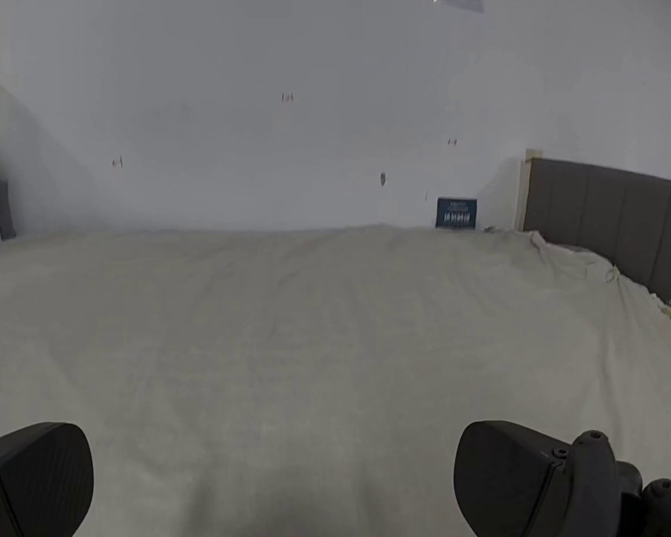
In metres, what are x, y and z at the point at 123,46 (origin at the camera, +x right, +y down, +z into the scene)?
(-0.731, -0.824, 0.849)

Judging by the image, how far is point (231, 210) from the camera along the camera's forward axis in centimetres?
111.9

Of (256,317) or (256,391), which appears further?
(256,317)

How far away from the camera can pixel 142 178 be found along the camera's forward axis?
1.030 meters

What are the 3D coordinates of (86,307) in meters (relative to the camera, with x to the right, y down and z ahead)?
(-0.432, 0.073, 0.465)

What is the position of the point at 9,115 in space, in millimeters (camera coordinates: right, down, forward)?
(-1351, -668, 817)

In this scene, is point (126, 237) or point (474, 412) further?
point (126, 237)

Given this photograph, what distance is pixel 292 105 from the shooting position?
1032 millimetres

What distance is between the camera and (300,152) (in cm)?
109.0

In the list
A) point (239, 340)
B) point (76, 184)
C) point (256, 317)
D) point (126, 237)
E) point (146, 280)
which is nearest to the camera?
point (239, 340)

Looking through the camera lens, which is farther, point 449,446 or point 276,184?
point 276,184

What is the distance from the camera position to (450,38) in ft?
3.321

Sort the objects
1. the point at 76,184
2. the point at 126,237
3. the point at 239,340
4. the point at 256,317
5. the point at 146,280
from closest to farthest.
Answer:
1. the point at 239,340
2. the point at 256,317
3. the point at 146,280
4. the point at 126,237
5. the point at 76,184

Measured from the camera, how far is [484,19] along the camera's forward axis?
99.4 cm

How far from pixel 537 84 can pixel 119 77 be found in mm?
1653

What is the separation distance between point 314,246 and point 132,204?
72.9 centimetres

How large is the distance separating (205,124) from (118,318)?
0.814 metres

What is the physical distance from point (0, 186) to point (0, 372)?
4.255ft

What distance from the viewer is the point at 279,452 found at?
278mm

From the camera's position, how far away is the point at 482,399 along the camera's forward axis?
362 mm

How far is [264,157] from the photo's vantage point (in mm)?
1078

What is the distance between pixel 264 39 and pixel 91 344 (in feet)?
3.505

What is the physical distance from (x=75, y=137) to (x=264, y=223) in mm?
835
